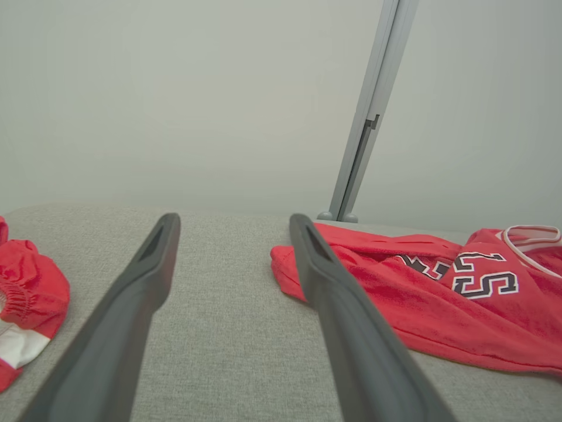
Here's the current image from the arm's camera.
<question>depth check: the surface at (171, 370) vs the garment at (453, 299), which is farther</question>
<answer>Between the surface at (171, 370) and the garment at (453, 299), the more distant from the lens is the garment at (453, 299).</answer>
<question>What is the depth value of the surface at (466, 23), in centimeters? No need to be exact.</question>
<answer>The surface at (466, 23) lies at roughly 62 cm from the camera.</answer>
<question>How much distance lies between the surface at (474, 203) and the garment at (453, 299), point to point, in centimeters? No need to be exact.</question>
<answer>The Euclidean distance from the surface at (474, 203) to the garment at (453, 299) measures 65 cm.</answer>
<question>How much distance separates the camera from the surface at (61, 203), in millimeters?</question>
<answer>From where the picture was taken, the surface at (61, 203) is about 422 mm away.</answer>
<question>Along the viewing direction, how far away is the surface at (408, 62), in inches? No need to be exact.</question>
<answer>The surface at (408, 62) lies at roughly 26 in from the camera.</answer>
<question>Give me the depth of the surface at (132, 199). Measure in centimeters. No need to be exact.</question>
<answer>Relative to the camera, the surface at (132, 199) sits at a depth of 72 cm.</answer>
